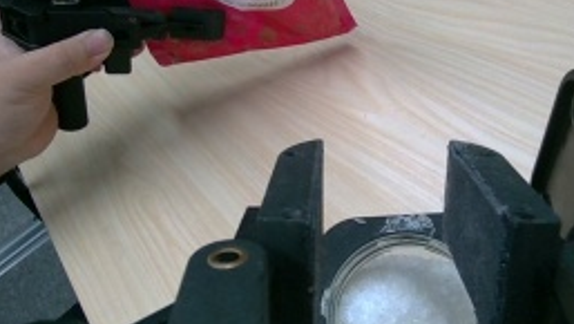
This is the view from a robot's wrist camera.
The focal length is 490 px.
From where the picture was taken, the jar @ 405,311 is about nineteen centimetres away.
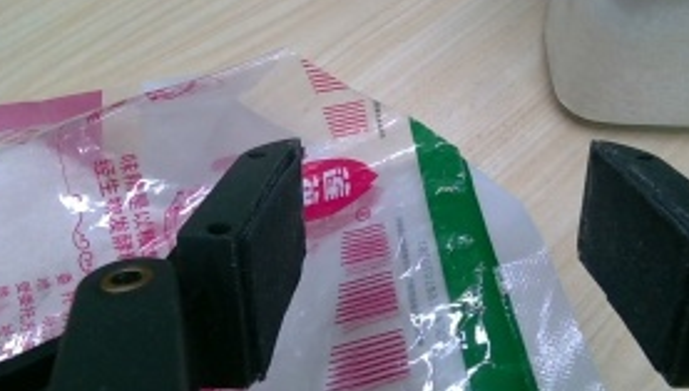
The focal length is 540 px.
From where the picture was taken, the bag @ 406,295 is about eleven centimetres away.
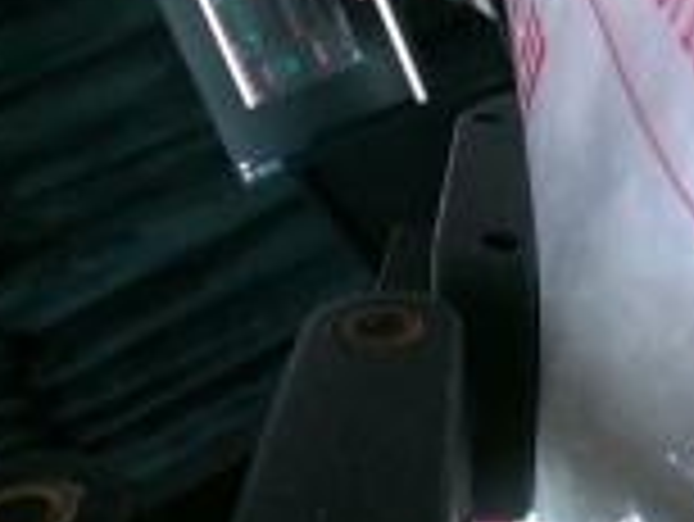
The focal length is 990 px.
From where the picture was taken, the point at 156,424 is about two hundred seventy centimetres away.
